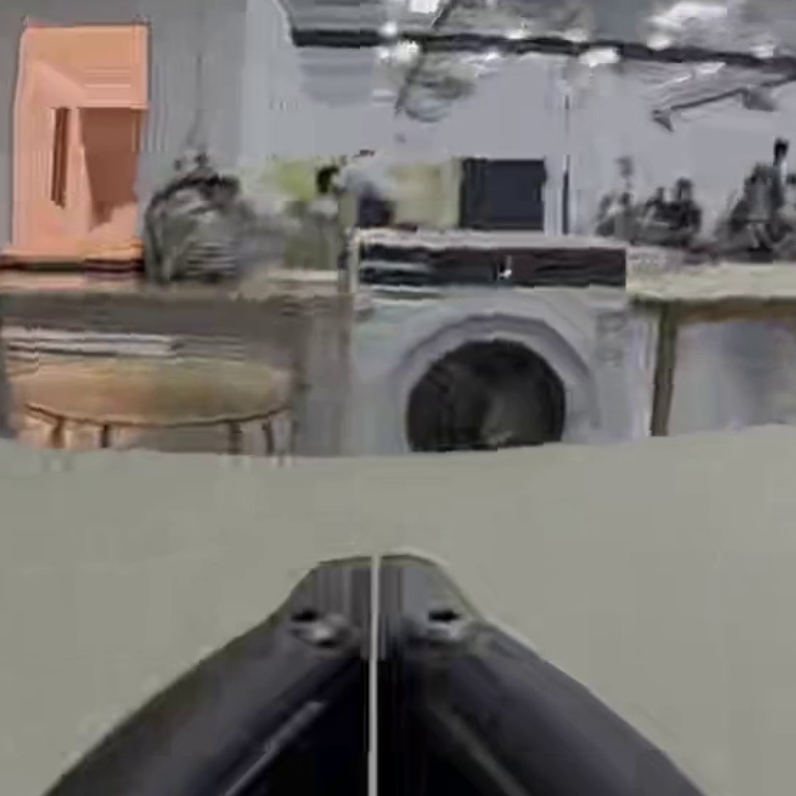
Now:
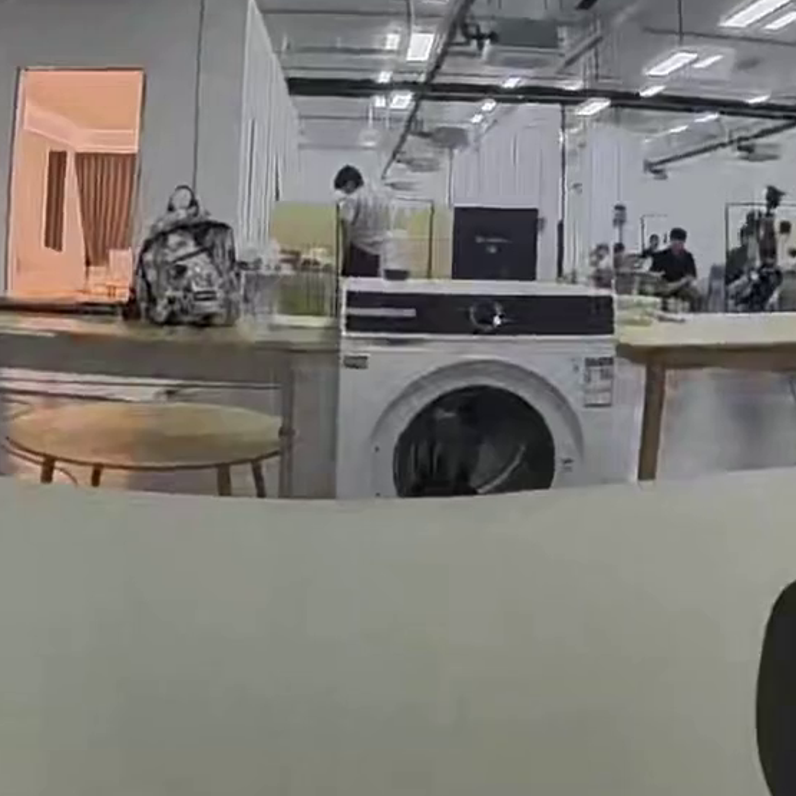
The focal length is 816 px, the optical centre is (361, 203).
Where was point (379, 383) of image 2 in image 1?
[390, 338]
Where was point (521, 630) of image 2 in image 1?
[534, 592]
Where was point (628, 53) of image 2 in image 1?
[635, 4]
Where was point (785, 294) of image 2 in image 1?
[791, 246]
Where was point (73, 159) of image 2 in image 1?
[78, 115]
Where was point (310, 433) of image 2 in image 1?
[321, 388]
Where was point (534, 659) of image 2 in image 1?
[547, 621]
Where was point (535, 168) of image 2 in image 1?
[541, 118]
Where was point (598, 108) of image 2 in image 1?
[604, 58]
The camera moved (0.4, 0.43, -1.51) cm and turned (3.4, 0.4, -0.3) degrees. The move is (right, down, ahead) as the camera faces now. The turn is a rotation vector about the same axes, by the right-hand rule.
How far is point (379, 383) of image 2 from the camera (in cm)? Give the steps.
Same point in image 1: (390, 338)
Lens distortion: small
With the camera's turn undone = (390, 338) rotated by (-3.4, -0.4, 0.3) degrees = (384, 388)
Parallax in x = 384 - 379 = 5 px, too small to triangulate
Estimated depth ≈ 164.8 cm
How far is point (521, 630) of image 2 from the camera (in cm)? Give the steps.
Same point in image 1: (534, 592)
Lens distortion: too large to triangulate
Estimated depth ≈ 70.1 cm
